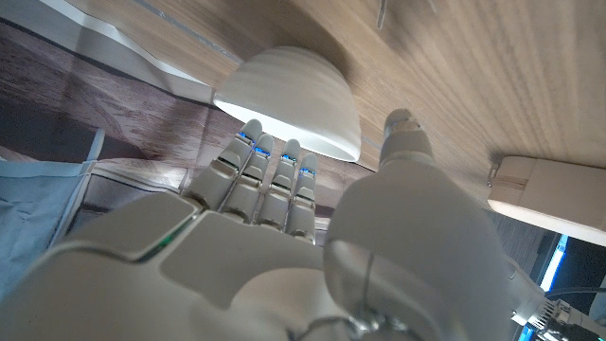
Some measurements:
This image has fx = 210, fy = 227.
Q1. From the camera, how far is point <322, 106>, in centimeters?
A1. Depth: 14.2cm.

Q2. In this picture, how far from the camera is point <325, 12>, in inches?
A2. 4.9in.

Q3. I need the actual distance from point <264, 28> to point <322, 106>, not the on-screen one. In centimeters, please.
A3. Just about 8.2cm.

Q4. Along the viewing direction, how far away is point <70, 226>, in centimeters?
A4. Depth: 36.4cm.

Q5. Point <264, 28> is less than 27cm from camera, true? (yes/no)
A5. yes

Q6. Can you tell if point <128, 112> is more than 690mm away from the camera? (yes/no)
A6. no

